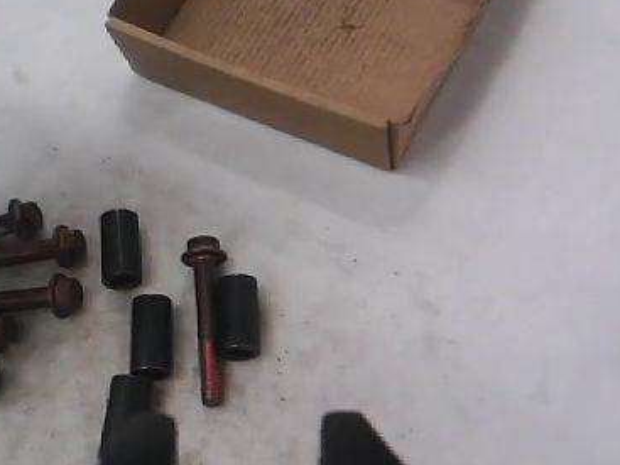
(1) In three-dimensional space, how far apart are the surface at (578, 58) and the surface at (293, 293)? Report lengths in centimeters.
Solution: 17.7 centimeters
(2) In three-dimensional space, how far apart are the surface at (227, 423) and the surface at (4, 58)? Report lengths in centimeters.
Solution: 24.3 centimeters
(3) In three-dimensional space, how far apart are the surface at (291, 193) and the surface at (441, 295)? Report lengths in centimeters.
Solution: 8.5 centimeters
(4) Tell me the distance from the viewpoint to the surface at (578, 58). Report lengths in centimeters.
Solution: 40.3 centimeters
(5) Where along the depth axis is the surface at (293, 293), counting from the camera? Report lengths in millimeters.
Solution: 364 millimeters
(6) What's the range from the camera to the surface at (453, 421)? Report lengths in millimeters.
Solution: 332 millimeters
